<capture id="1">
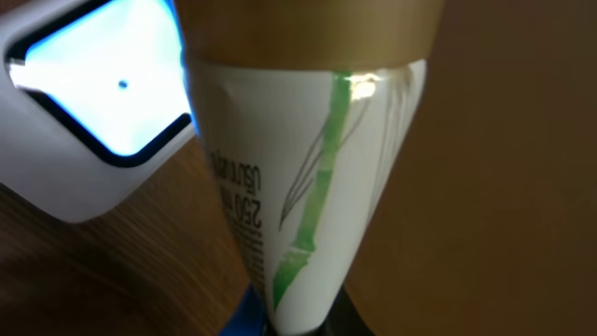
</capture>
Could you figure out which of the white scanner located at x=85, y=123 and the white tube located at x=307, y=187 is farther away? white scanner
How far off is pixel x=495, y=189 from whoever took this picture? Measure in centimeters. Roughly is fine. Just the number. 24
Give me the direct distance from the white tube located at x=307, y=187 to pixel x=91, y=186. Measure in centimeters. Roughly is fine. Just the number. 13
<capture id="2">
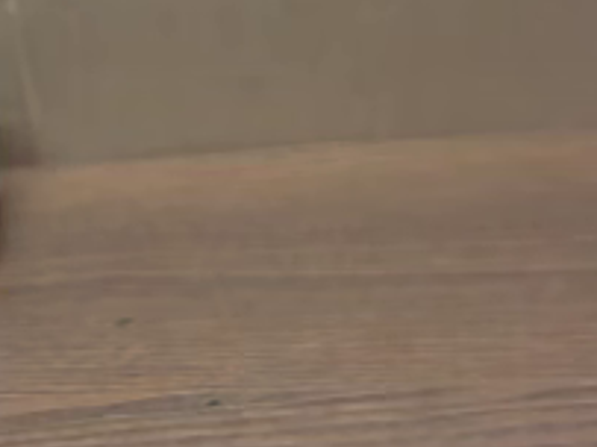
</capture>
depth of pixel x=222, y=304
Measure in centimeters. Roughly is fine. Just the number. 48
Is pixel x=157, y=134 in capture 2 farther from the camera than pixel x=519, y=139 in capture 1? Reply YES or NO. YES
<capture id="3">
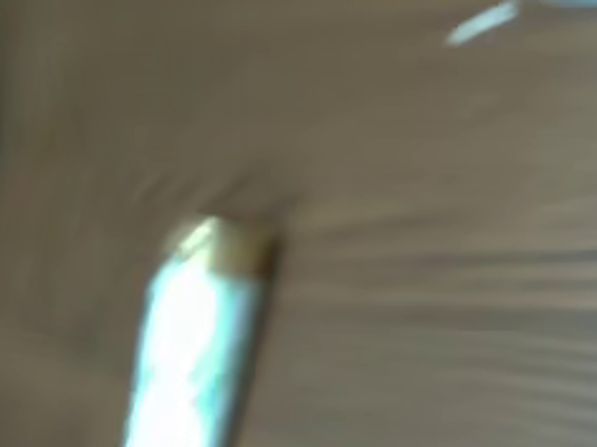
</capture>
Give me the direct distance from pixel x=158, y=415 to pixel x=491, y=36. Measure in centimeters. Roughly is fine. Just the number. 24
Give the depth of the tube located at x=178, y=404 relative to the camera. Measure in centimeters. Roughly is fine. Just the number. 40
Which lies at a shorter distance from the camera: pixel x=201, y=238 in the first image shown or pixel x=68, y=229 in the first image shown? pixel x=68, y=229 in the first image shown
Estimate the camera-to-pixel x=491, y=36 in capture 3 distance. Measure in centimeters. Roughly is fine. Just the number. 35
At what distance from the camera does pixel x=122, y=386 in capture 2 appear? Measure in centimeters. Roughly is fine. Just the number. 42
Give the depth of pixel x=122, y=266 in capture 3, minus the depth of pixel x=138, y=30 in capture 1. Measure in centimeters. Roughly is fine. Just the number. 36
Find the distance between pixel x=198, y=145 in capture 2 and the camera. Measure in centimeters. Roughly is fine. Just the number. 64
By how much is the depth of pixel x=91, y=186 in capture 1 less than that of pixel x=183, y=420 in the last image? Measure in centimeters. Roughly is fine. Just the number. 26
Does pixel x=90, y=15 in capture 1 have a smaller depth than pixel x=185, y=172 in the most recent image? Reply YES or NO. YES
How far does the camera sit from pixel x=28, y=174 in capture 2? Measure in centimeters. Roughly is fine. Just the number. 63
